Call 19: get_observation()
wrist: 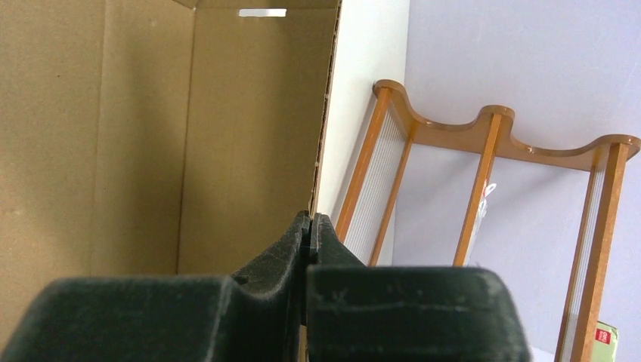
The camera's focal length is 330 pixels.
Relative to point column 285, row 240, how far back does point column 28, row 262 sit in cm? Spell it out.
Four centimetres.
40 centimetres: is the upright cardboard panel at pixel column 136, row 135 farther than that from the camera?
No.
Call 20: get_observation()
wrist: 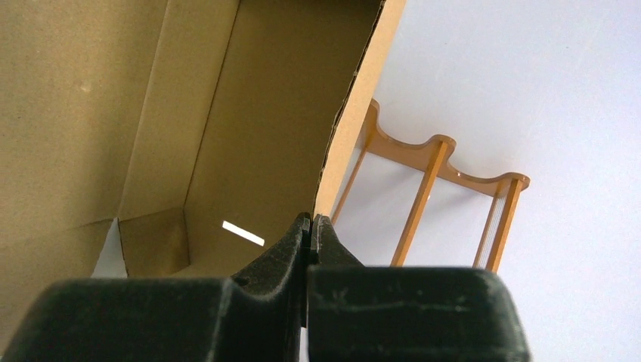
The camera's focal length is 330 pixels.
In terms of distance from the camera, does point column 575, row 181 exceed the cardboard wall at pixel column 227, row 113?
Yes.
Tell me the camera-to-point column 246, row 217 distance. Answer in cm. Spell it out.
Twenty centimetres.
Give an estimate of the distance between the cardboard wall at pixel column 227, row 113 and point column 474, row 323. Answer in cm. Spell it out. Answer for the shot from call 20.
Nineteen centimetres.
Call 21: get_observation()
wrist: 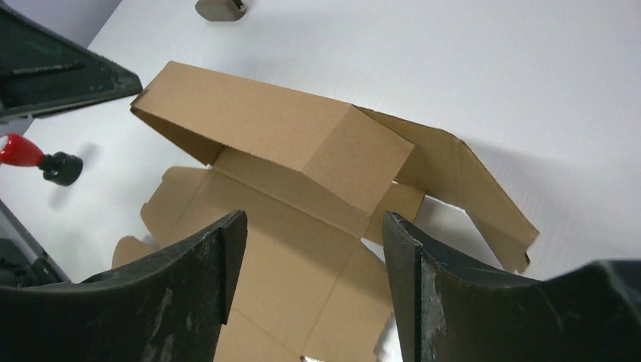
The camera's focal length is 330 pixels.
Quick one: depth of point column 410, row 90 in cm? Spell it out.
Twenty-seven centimetres.
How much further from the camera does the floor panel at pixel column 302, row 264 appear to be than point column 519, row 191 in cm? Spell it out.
Four centimetres.
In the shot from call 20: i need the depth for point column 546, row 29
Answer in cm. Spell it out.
Fifty-two centimetres.
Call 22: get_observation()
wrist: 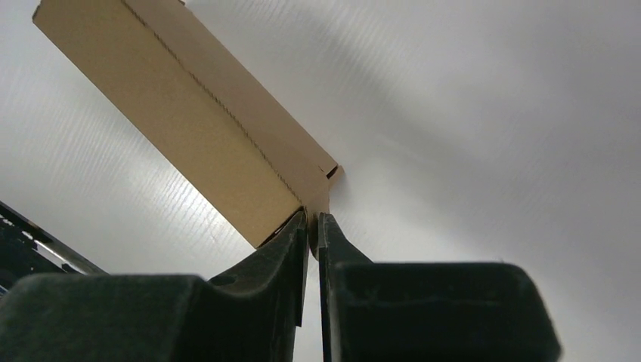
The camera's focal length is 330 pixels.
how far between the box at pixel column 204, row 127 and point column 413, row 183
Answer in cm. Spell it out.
Sixteen centimetres.
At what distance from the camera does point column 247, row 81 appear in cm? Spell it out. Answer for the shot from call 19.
Nineteen centimetres.
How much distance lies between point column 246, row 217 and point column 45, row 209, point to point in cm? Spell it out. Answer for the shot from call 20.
Nine centimetres.
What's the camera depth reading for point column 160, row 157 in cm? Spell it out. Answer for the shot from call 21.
Thirty-six centimetres.
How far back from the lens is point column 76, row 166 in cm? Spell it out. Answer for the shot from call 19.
Fifteen centimetres.
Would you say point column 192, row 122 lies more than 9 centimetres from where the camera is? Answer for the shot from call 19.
Yes.
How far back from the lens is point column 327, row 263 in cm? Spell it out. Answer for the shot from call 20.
Eight centimetres.
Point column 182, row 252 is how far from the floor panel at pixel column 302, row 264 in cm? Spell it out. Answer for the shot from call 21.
Sixteen centimetres.
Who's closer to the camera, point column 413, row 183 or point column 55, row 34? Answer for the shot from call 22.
Point column 55, row 34.
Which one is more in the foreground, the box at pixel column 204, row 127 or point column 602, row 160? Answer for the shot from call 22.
The box at pixel column 204, row 127.
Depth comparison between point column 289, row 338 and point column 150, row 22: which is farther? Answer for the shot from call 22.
Point column 150, row 22.
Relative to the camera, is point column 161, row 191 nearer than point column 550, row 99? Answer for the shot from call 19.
Yes.
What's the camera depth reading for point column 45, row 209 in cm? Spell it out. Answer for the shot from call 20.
Thirteen centimetres.
